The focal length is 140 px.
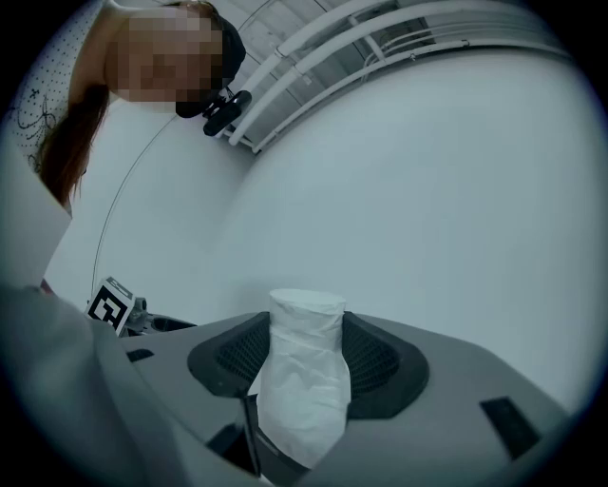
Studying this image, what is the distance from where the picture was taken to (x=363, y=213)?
253 millimetres

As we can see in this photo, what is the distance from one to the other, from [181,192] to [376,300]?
1301 millimetres

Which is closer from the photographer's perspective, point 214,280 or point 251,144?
point 214,280

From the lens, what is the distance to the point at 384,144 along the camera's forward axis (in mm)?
286

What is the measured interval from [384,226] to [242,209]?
749 mm

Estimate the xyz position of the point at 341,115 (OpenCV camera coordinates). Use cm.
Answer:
(17.0, -58.8, 52.4)

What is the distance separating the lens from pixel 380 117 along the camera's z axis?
13.38 inches

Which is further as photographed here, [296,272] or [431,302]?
[296,272]

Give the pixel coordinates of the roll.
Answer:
(301, 375)

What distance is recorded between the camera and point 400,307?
0.514 ft

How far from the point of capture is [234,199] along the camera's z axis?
107.9 cm

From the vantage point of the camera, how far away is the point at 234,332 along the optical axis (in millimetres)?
65

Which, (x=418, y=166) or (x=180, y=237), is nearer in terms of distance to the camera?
(x=418, y=166)

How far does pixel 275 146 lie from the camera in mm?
1004

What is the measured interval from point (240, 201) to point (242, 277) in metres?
0.624

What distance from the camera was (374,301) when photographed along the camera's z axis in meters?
0.181

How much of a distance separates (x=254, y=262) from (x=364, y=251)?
0.334 metres

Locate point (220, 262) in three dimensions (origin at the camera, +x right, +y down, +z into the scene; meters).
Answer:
(-0.417, 0.095, 0.655)
